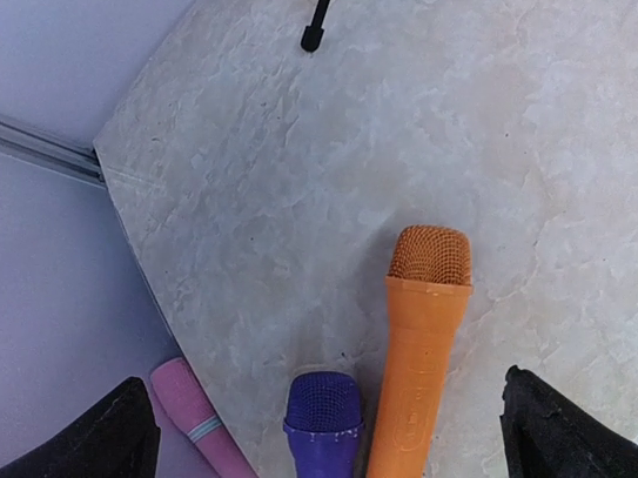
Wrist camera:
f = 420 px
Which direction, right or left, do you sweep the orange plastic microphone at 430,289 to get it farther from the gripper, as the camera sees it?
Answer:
Right
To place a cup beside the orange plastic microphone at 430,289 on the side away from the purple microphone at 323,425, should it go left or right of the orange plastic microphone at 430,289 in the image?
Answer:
Right
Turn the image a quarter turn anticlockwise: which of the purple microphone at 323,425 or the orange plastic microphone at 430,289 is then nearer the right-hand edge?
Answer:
The purple microphone
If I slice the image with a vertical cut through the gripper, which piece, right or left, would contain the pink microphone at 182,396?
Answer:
Left
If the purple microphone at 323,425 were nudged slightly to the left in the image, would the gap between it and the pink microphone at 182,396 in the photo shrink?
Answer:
Yes
